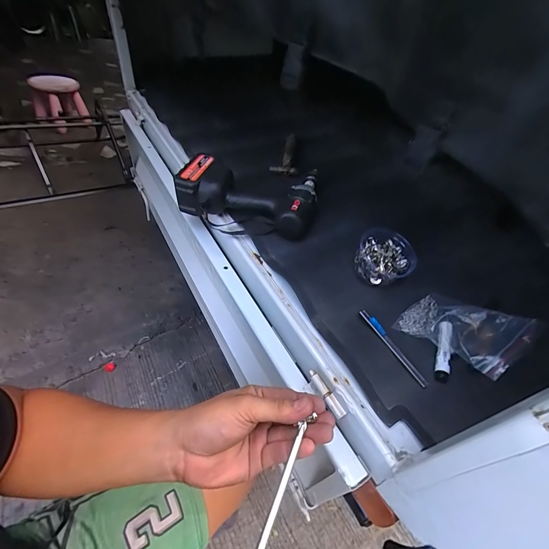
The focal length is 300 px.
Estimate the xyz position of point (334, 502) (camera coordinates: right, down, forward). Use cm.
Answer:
(18.2, 69.6, 91.8)

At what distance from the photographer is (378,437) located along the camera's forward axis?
0.35 metres

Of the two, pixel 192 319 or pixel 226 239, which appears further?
pixel 192 319

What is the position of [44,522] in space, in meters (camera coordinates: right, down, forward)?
(-0.330, 0.355, 0.432)

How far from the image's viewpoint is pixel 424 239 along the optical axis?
632 millimetres

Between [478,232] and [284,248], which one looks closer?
[284,248]

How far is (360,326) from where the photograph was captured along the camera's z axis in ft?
1.43

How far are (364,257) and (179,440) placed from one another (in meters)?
0.36

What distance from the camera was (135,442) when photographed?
0.28m

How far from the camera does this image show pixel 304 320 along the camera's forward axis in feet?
1.47

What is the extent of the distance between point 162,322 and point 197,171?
0.86 meters

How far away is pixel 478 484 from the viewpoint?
0.771 ft

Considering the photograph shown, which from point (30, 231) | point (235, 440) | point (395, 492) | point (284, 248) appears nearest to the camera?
point (235, 440)

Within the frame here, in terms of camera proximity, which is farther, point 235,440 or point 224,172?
point 224,172

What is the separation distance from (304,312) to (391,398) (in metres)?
0.16

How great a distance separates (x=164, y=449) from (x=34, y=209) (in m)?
1.67

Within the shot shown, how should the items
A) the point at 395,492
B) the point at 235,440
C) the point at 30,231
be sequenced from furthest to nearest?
1. the point at 30,231
2. the point at 395,492
3. the point at 235,440

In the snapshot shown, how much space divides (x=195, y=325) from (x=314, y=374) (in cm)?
95.7

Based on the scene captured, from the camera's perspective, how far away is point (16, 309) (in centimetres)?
114.0

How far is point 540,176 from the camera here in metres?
0.26

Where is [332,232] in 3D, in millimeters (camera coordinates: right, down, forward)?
(112, -80, 580)

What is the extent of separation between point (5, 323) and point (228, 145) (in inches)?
41.32

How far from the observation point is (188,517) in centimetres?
47.3
